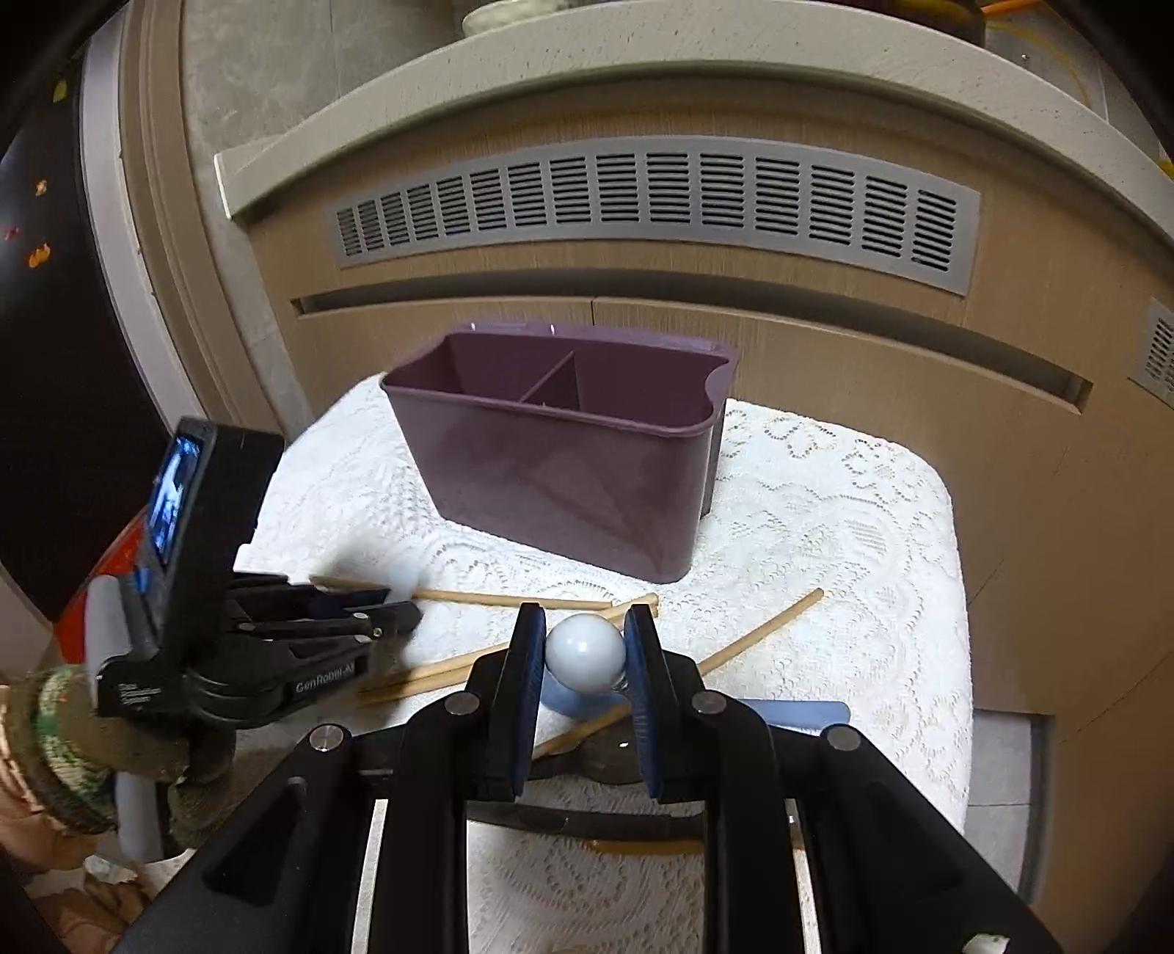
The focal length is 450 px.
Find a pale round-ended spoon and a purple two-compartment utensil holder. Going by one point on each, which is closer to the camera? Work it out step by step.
Pale round-ended spoon: pixel (585, 652), depth ≈ 10.8 cm
Purple two-compartment utensil holder: pixel (558, 463), depth ≈ 21.2 cm
Depths: 10.8 < 21.2
Closer: pale round-ended spoon
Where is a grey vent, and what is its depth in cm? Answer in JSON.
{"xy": [654, 199], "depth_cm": 26.5}
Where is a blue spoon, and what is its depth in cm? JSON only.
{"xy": [800, 714], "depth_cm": 17.4}
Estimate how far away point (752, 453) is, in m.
0.310
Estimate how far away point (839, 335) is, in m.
0.275
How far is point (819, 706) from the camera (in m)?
0.175
